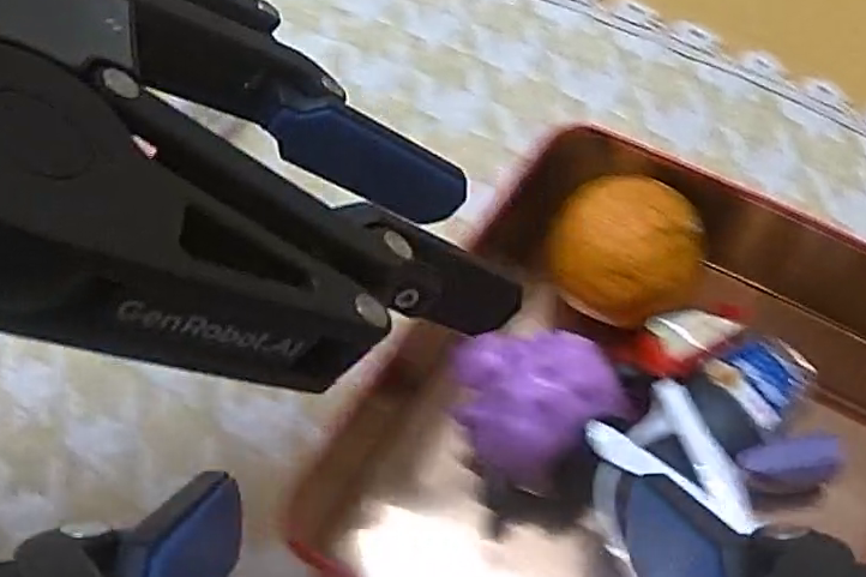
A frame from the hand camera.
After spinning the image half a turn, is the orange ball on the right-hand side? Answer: no
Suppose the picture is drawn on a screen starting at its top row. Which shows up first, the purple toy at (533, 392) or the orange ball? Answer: the orange ball
